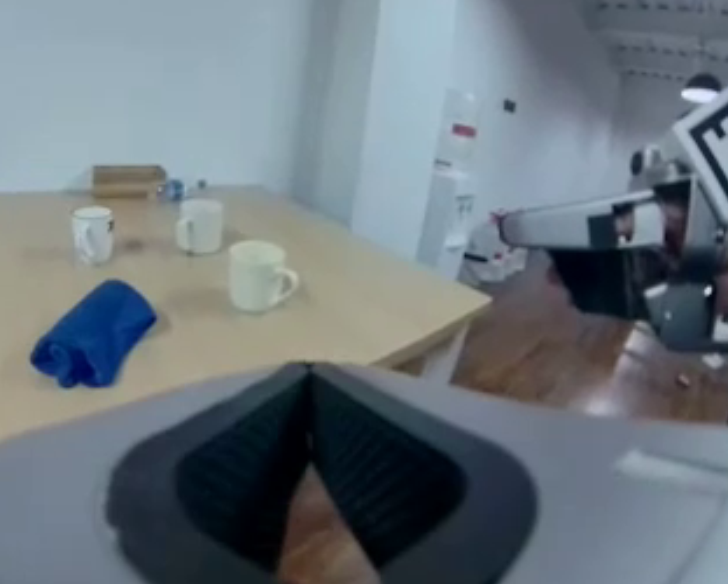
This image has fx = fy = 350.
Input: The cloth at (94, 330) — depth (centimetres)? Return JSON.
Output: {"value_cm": 33.3}
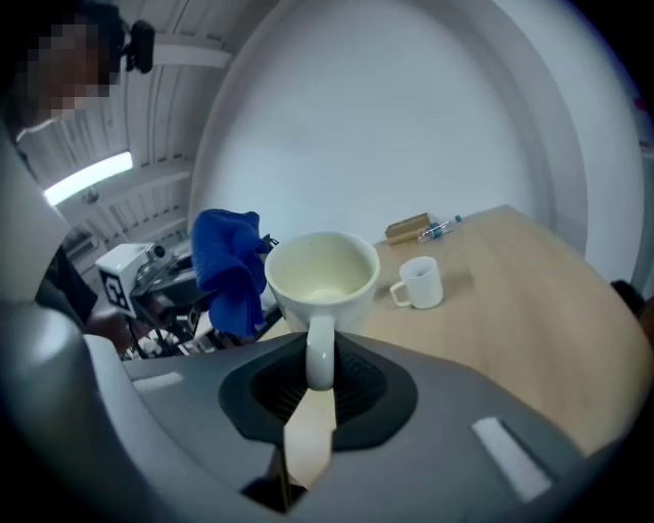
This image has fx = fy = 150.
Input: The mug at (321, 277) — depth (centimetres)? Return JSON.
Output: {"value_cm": 15.0}
